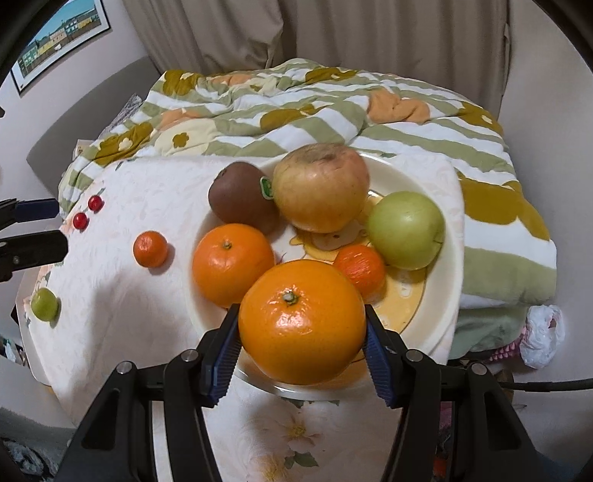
**What depth does the camera see point 492,289 at?**
26.2 cm.

**Less than 10 cm between the lens and point 444,173? Yes or no?**
No.

**Is point 188,92 or is point 485,226 the farther one from the camera?**
Point 188,92.

**Tell me the distance from the viewpoint to point 298,339.**
7.9 cm.

**Could you check which is nearer to the camera, point 432,113 or point 342,430?**
Point 342,430.

